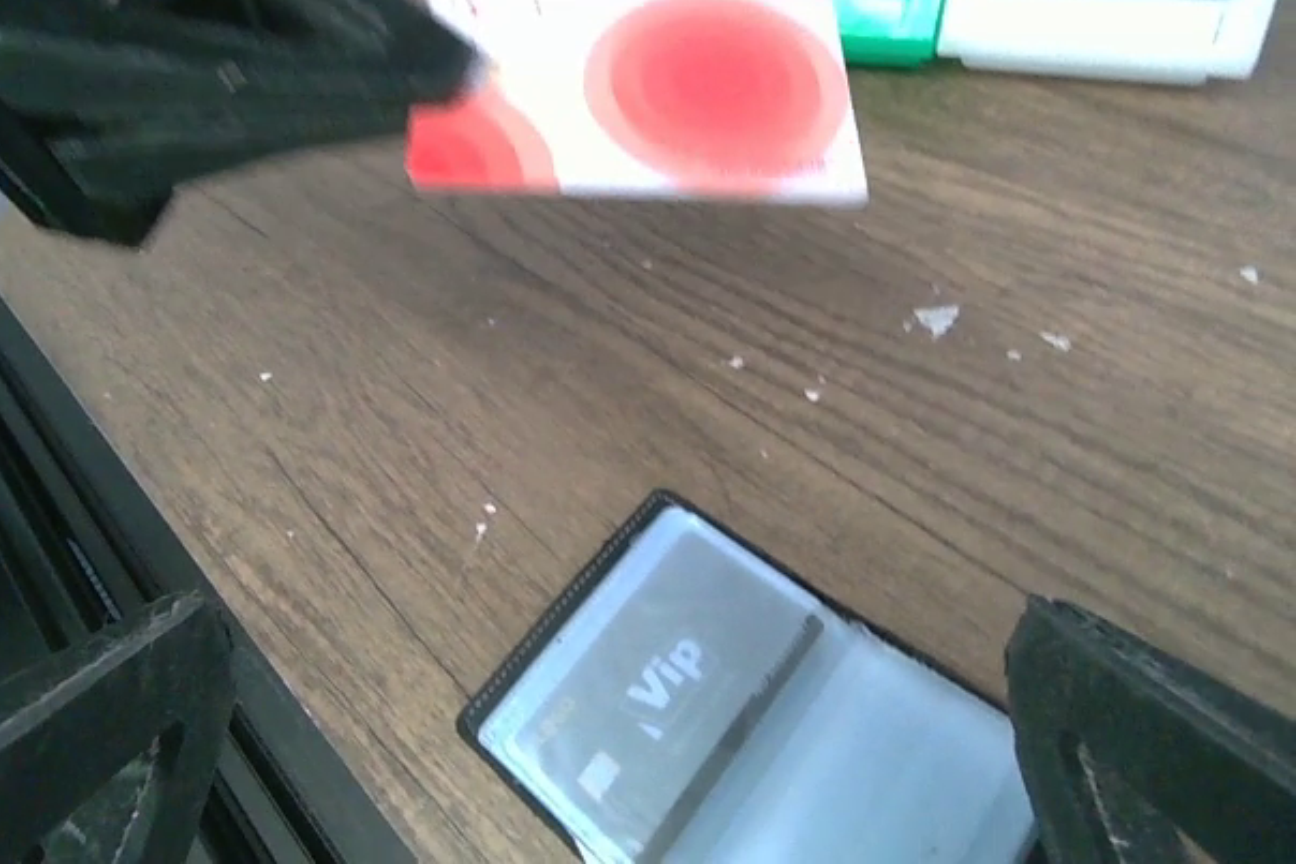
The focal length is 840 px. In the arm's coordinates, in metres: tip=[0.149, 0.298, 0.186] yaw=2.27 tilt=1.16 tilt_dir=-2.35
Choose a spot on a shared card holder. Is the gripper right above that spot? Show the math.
Shared card holder: pixel (691, 712)
Spot straight below the gripper: below the picture
Error right in the picture ≈ -0.014 m
Error up in the picture ≈ 0.043 m
Picture right, in the arm's axes = (cos(yaw), sin(yaw)) = (cos(2.27), sin(2.27)) = (-0.644, 0.765)
Picture up, in the arm's axes = (-sin(yaw), cos(yaw)) = (-0.765, -0.644)
Move = error right × picture right + error up × picture up = -0.014 × (-0.644, 0.765) + 0.043 × (-0.765, -0.644) = (-0.024, -0.038) m
Goal = tip + move = (0.149, 0.298) + (-0.024, -0.038) = (0.125, 0.260) m
Distance to move = √((-0.024)² + (-0.038)²) = 0.045 m
Lined up (within 0.02 m)? 0.045 ≥ 0.02, so no
